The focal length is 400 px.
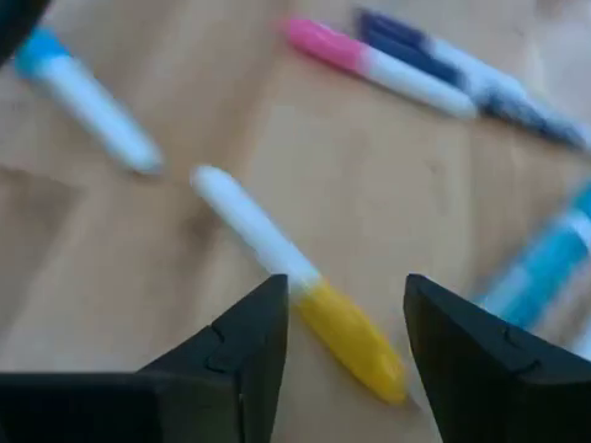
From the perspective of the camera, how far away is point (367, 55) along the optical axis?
6.68 inches

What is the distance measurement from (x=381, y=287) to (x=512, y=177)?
8.4cm

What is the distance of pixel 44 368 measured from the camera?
105mm

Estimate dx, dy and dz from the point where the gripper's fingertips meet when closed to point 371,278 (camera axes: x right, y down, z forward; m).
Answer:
(0.011, -0.001, 0.024)

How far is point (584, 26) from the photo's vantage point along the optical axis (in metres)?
0.239

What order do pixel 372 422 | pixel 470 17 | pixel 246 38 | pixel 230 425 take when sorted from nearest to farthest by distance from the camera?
1. pixel 230 425
2. pixel 372 422
3. pixel 246 38
4. pixel 470 17

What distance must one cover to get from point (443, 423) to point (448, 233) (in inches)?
3.18

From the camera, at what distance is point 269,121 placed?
0.515 ft

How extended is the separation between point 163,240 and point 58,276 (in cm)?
3.0

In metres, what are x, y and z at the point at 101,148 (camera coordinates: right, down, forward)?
(-0.066, -0.025, 0.138)

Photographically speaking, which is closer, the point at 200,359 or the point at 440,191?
the point at 200,359

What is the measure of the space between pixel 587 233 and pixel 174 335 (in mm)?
146

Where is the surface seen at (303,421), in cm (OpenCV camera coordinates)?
(0.2, 5.5, 10.9)

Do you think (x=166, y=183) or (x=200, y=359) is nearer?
(x=200, y=359)

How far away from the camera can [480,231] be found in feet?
0.494

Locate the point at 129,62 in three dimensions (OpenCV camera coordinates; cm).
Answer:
(-6.5, -6.2, 15.9)

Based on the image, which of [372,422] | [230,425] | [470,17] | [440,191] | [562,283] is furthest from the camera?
[470,17]

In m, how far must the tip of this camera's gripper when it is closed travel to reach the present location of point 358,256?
0.029

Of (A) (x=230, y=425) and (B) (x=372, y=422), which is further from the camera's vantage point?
(B) (x=372, y=422)

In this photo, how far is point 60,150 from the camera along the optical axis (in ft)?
0.443

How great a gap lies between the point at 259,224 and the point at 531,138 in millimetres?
139

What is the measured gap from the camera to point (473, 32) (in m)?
0.212

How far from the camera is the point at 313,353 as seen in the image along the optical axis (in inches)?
4.66

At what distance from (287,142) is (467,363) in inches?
4.18

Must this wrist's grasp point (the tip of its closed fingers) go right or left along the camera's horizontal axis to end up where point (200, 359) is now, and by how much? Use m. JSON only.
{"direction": "left", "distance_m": 0.030}

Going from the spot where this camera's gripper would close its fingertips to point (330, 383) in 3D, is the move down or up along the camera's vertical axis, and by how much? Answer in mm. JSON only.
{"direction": "down", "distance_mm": 27}

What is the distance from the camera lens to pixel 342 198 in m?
0.146
